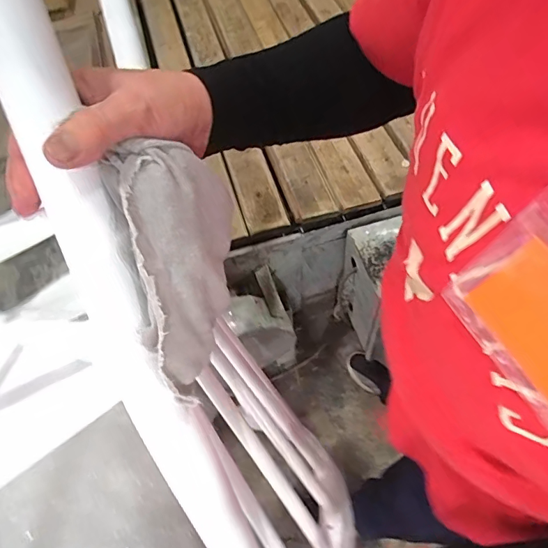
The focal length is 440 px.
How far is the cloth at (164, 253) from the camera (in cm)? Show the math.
Endpoints: (133, 139), (192, 402)
Actual span ≈ 17.6 cm
Span in pixels = √((192 - 133)² + (402 - 139)²) = 270 px
Distance from the camera = focal length · actual span / span in pixels = 440 · 17.6 / 270 = 28.7 cm
